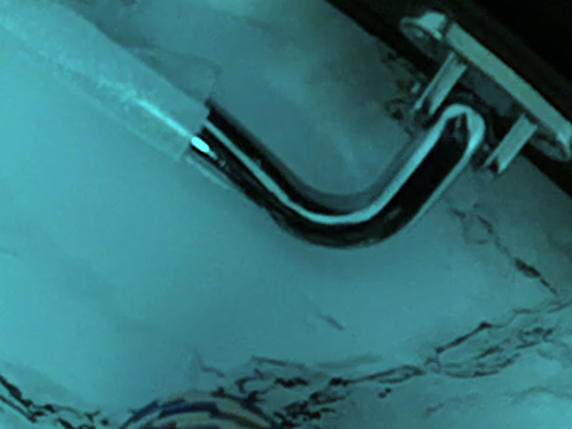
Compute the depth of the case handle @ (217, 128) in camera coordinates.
Around 10.8 cm.
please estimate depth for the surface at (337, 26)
It's 12.1 cm away.
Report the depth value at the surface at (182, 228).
About 11.8 cm from the camera.
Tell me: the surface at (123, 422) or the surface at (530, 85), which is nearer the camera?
The surface at (530, 85) is closer to the camera.
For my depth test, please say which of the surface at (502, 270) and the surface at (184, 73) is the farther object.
The surface at (502, 270).
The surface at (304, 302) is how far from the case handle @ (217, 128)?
Roughly 3.7 cm.
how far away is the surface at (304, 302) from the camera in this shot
The depth is 12.0 cm.
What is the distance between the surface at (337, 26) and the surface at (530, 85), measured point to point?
Around 4.2 cm.
